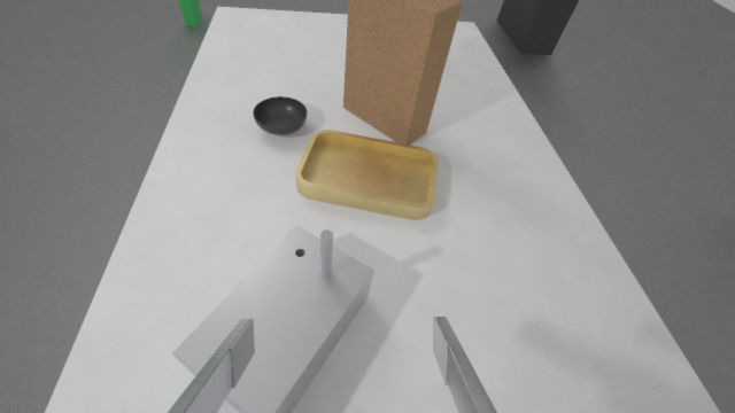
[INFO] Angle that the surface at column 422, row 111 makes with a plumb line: 0°
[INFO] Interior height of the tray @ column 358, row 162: 0.019 metres
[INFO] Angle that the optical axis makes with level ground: 50°
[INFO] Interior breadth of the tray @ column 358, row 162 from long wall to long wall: 0.108 metres
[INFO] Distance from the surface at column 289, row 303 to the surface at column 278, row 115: 0.366 metres
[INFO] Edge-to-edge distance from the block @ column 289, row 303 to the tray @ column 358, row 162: 0.090 metres
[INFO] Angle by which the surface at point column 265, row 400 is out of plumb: 90°
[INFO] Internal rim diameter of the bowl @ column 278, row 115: 0.080 metres
